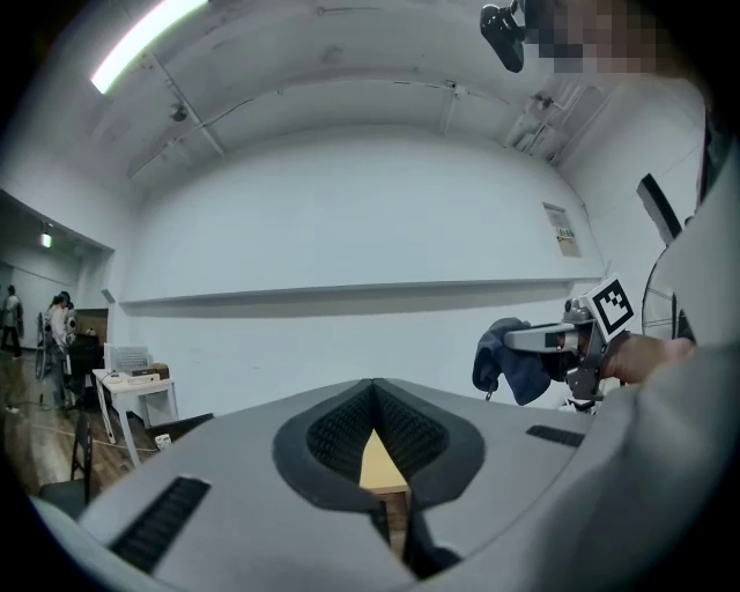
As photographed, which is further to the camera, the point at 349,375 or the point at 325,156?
the point at 325,156

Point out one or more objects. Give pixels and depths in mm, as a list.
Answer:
- cloth (509, 361): 208 mm

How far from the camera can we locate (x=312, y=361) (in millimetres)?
1030

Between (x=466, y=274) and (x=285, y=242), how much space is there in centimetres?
115.3

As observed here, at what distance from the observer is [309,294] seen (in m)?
1.11

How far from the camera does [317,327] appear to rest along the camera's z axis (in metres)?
1.07

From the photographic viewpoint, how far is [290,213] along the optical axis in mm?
1066

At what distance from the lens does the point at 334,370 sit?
102.2cm

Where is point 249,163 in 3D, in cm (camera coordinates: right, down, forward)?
(-112.6, -122.7, 119.1)

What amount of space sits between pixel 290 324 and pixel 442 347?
99.2 centimetres

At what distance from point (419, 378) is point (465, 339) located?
1.315 ft

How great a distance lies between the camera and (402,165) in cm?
116.1

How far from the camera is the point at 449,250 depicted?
1017 mm

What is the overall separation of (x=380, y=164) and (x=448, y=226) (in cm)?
70.8

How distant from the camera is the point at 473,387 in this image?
3.245ft

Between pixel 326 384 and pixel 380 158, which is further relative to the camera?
pixel 380 158

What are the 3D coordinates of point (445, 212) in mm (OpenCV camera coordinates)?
(516, -572, 1075)
